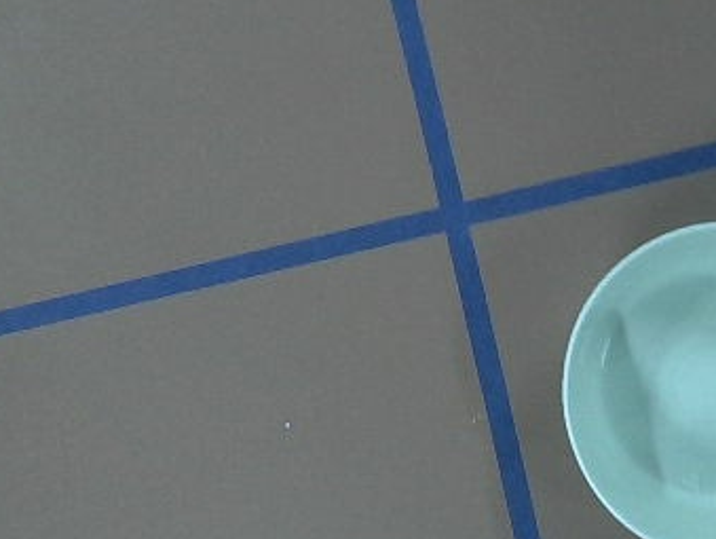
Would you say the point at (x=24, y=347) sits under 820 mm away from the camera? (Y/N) Y.
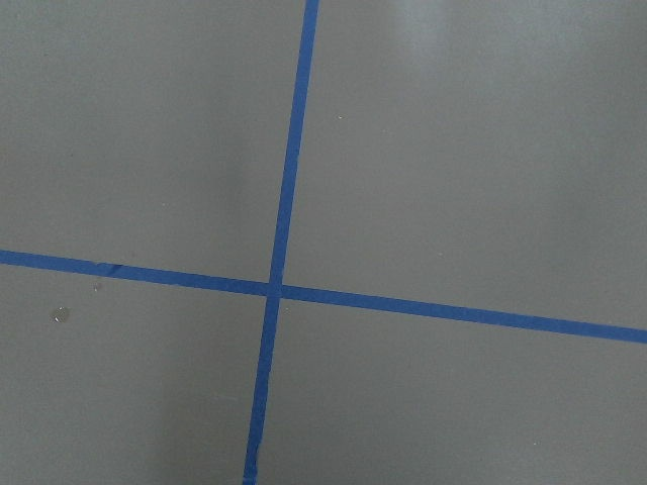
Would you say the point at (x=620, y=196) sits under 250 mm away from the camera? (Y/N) N.
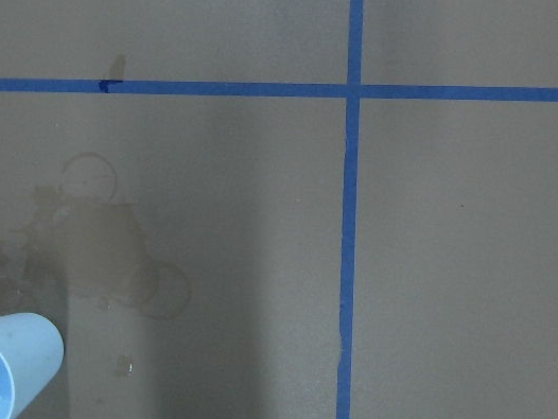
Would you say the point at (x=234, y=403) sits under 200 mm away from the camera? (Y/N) N.
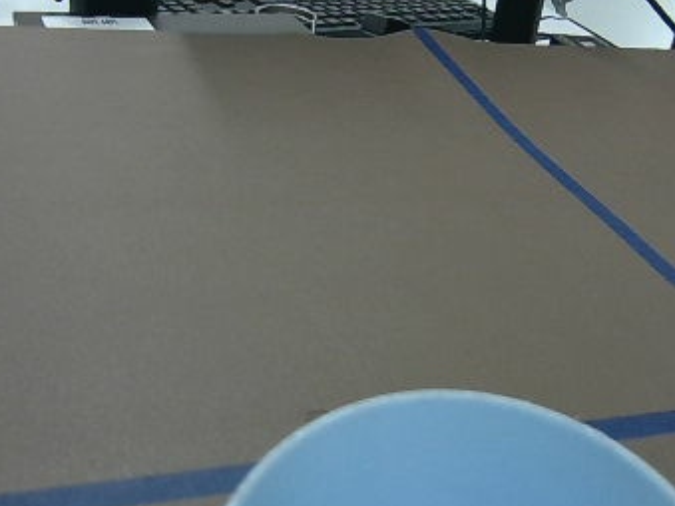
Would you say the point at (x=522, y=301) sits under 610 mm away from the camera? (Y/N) Y.
